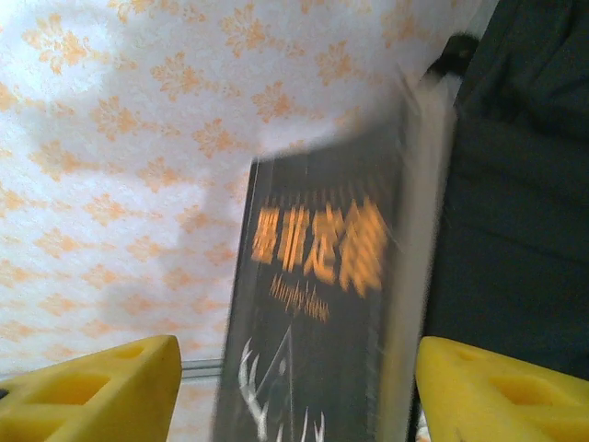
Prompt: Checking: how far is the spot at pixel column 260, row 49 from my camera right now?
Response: 43.1 cm.

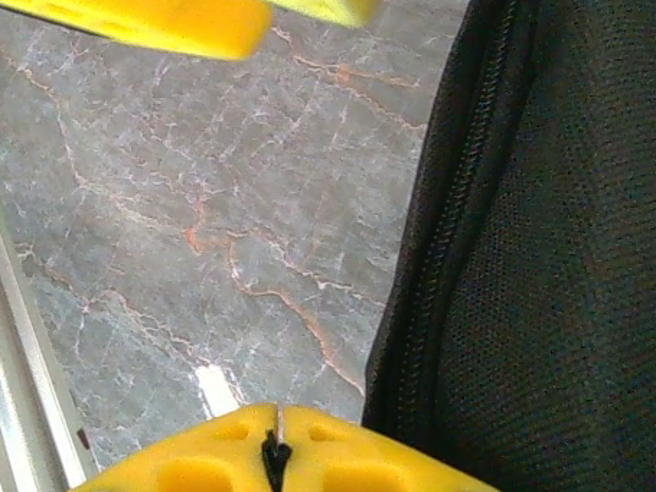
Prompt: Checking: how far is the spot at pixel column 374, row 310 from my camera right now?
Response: 22.1 cm.

